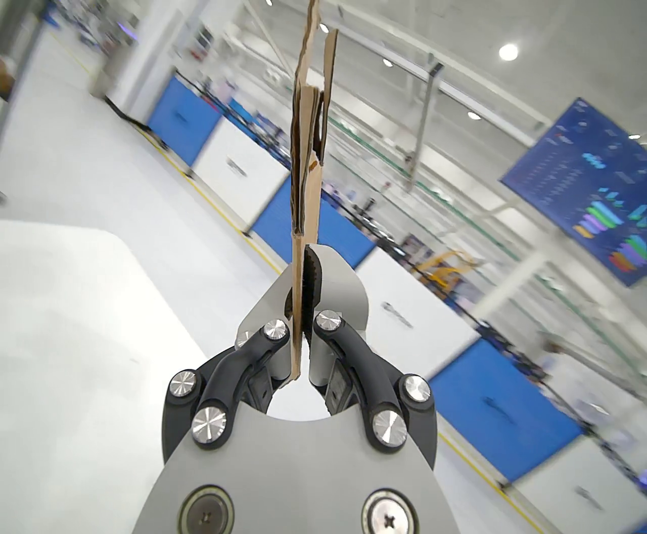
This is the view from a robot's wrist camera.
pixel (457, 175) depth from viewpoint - 397.1 cm.
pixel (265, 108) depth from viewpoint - 424.8 cm.
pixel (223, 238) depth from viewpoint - 267.0 cm.
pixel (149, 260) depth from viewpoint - 164.7 cm.
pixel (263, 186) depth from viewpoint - 326.0 cm.
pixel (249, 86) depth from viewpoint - 424.5 cm.
